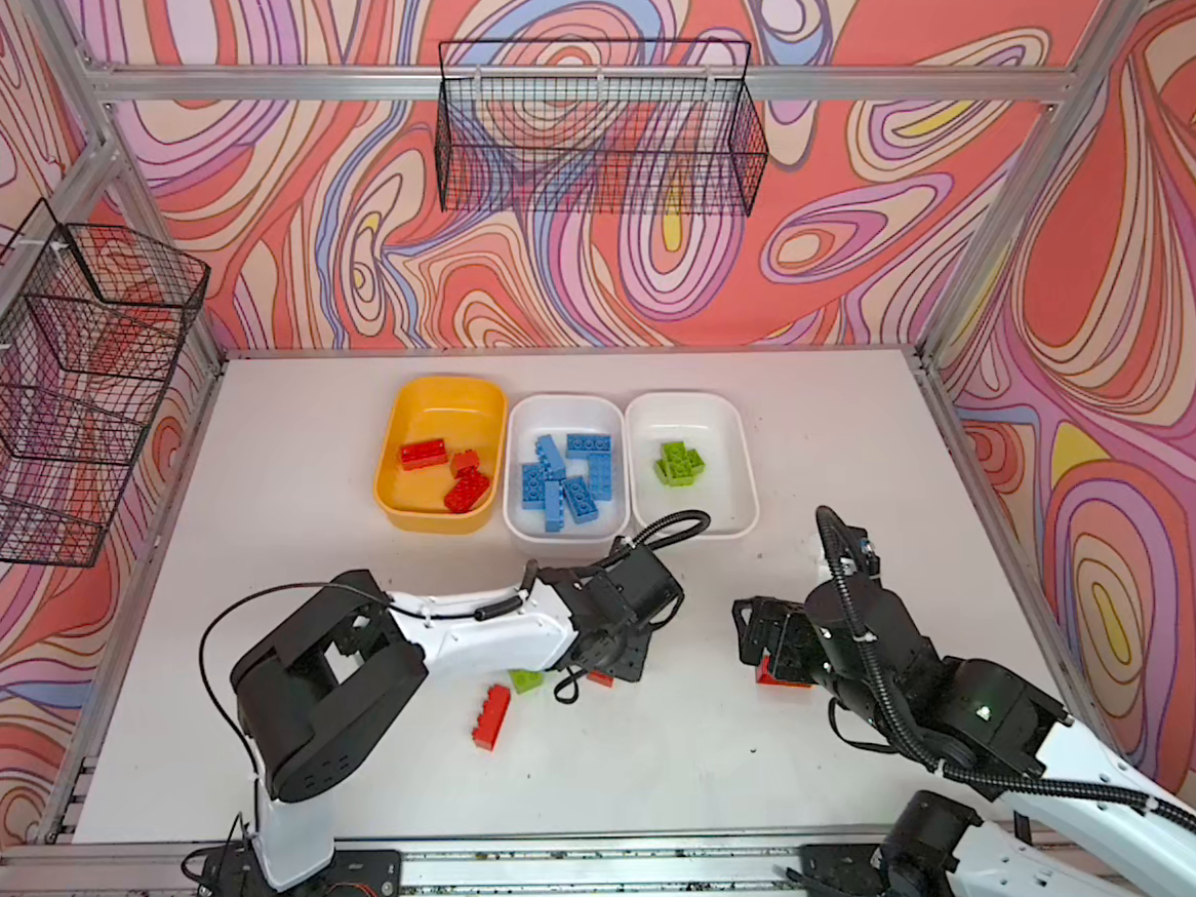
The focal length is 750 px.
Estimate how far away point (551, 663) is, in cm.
63.7
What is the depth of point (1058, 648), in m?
0.970
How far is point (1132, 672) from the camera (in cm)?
85.9
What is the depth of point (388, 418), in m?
1.079
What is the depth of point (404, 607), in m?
0.517
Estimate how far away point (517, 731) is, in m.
0.855
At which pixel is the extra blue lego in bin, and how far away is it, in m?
(580, 500), 1.032 m
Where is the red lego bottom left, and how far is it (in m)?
(492, 711), 0.843 m
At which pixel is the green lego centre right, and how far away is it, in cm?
(683, 475), 104.2 cm
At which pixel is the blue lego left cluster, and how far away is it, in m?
(532, 478), 1.051 m
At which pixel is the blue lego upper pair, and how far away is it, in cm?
(551, 466), 106.5 cm
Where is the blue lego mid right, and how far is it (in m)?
(577, 445), 1.089 m
